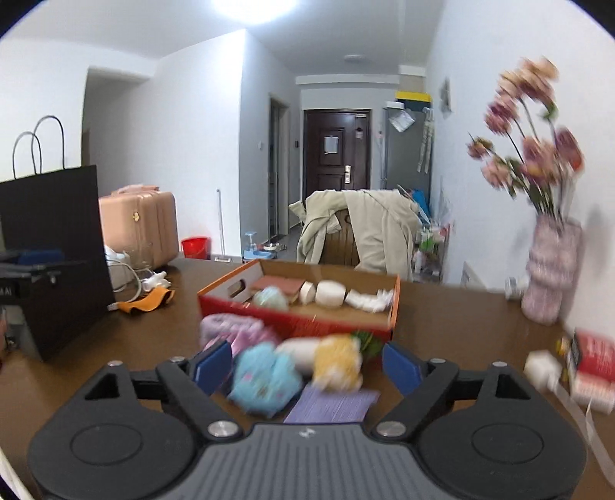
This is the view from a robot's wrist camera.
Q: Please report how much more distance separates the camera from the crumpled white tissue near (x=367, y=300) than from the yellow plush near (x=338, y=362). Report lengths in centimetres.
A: 25.8 centimetres
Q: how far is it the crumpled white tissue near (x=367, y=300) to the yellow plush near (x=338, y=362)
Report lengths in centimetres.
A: 27.6 centimetres
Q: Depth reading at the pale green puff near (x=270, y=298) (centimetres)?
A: 49.9 centimetres
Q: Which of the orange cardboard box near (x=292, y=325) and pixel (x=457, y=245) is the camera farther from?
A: pixel (x=457, y=245)
